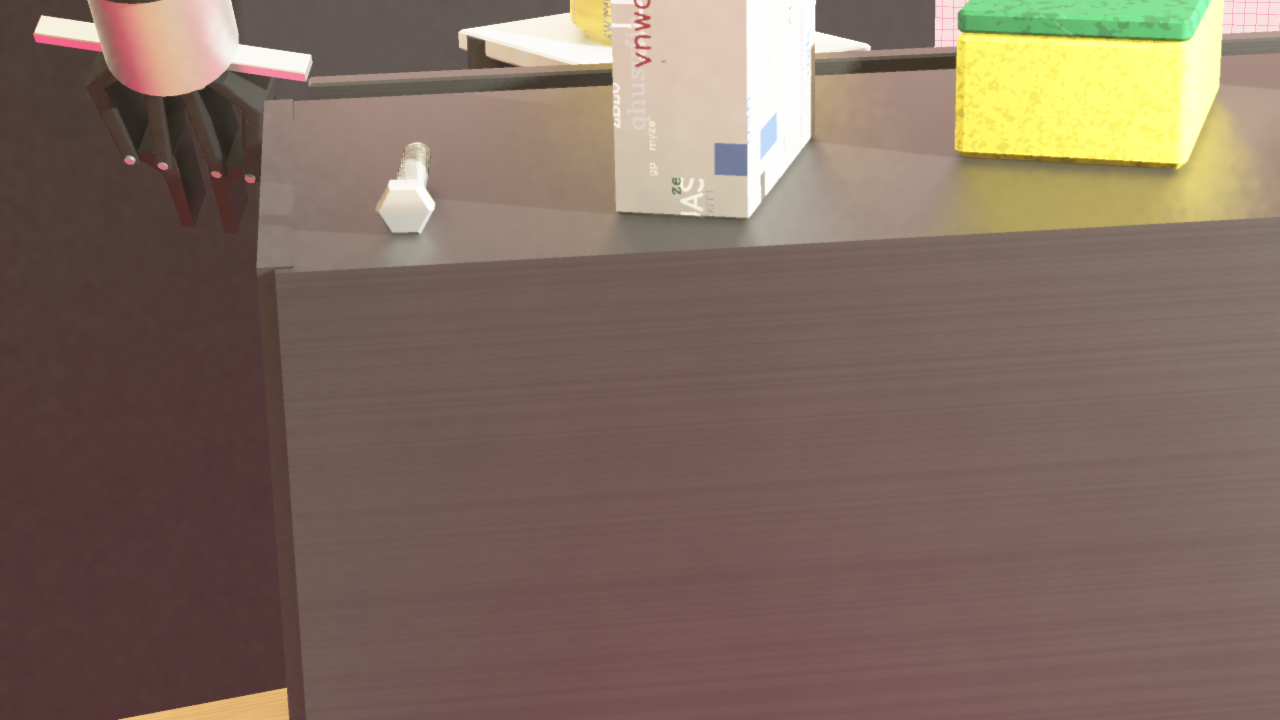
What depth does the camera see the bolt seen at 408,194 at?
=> 24.5 inches
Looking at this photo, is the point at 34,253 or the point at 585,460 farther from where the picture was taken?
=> the point at 34,253
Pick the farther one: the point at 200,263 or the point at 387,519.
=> the point at 200,263
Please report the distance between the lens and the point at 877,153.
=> 27.3 inches
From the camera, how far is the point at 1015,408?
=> 24.9 inches
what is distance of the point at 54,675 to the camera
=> 54.2 inches
